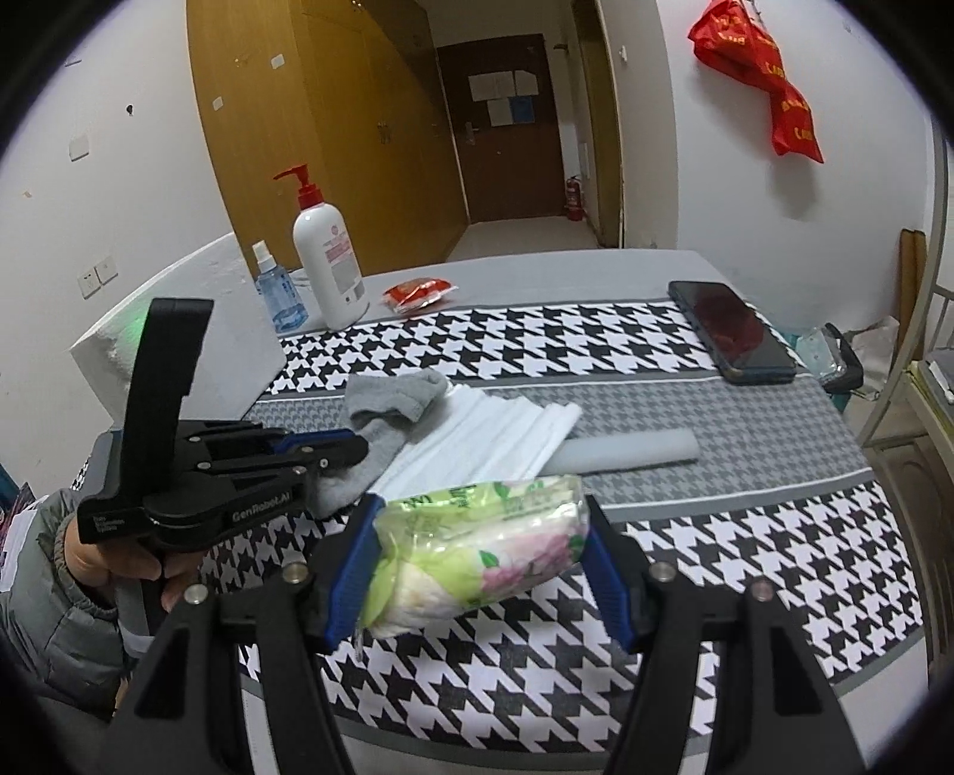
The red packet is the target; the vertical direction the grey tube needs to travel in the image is up.
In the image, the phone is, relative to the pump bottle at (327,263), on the right.
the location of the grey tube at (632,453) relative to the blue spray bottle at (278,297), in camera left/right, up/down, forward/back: 35 cm right, 17 cm down and 22 cm back
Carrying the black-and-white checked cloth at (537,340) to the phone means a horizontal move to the right in the frame.
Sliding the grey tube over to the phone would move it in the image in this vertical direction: up.
